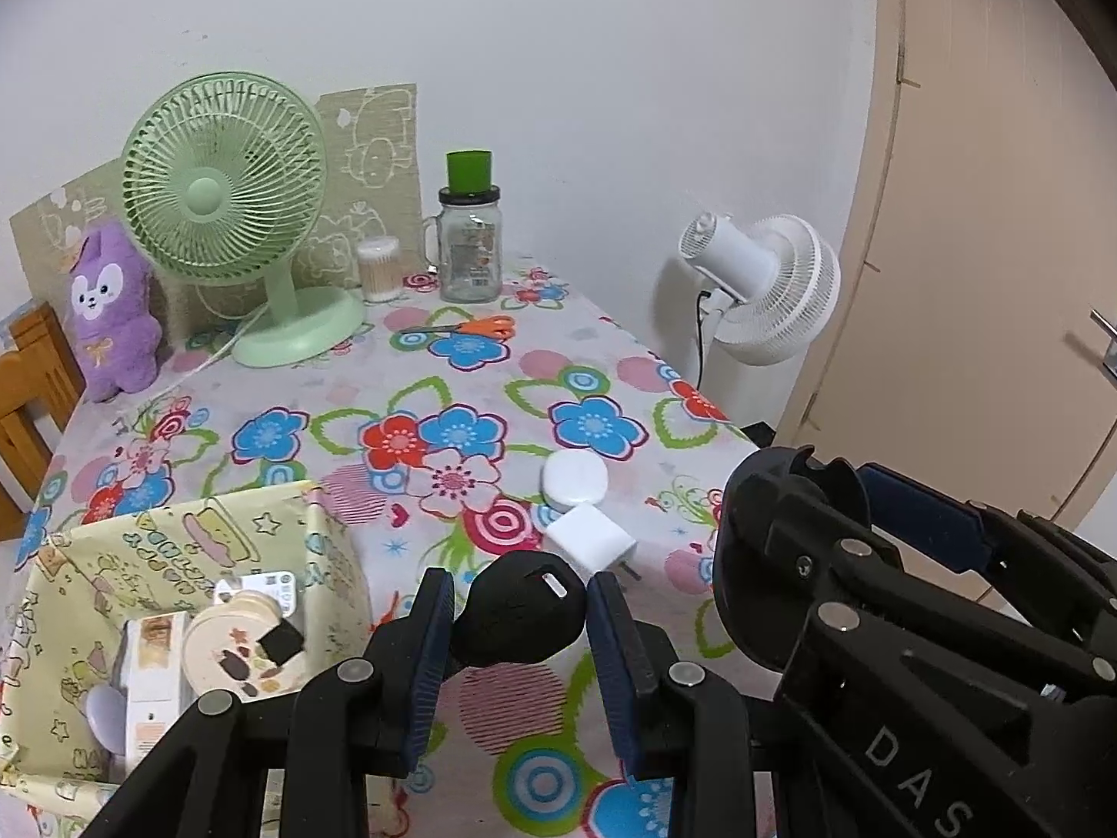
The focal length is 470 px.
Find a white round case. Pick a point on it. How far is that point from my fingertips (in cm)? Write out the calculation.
Where the fingertips would meet: pixel (513, 583), depth: about 13.1 cm
White round case: pixel (576, 479), depth: about 32.6 cm
Ahead = object depth - fingertip depth = 32.6 - 13.1 = 19.5 cm
Right of the fingertips: about 4.3 cm
Down from the fingertips: about -2.2 cm
Distance = sqrt(ahead^2 + right^2 + down^2) = sqrt(19.5^2 + 4.3^2 + (-2.2)^2) = 20.1 cm
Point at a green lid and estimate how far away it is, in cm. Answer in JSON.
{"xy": [469, 172], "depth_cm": 45.4}
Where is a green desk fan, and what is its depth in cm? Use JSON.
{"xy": [226, 177], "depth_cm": 28.6}
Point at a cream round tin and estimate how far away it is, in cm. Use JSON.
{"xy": [241, 639], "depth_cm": 18.4}
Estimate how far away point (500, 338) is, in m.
0.494
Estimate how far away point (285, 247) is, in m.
0.375
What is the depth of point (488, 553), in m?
0.301
